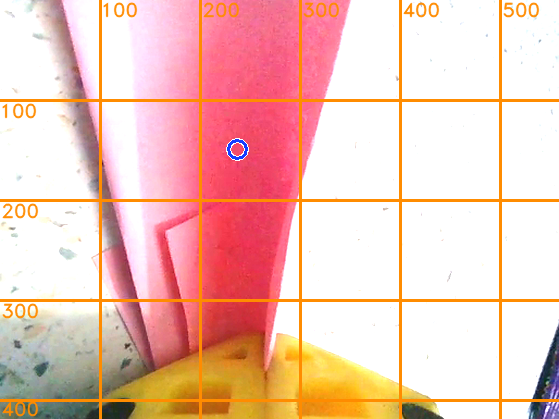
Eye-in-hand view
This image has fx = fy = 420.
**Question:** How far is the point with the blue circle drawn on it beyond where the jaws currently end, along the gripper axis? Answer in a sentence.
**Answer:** It's 19 mm.

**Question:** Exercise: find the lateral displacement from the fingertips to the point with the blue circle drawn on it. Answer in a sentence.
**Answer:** It comes to 6 mm left.

